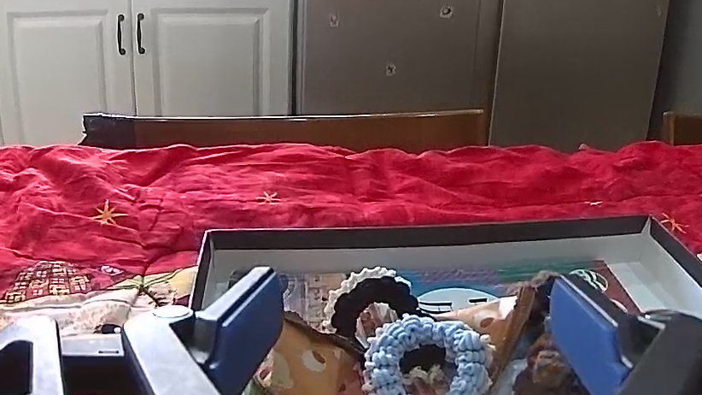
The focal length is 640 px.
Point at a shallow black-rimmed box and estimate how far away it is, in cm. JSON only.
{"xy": [641, 254], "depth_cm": 45.0}
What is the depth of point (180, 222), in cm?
45.4
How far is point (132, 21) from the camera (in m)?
1.61
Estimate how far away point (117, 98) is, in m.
1.66
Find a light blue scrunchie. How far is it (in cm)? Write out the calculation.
Location: (470, 354)
Opposite edges: (364, 364), (488, 381)
Size in pixels = sqrt((488 - 364)^2 + (381 - 364)^2) = 125 px
Actual size ≈ 6.2 cm
Distance from the camera = focal length * actual size / size in pixels = 640 * 6.2 / 125 = 31.7 cm
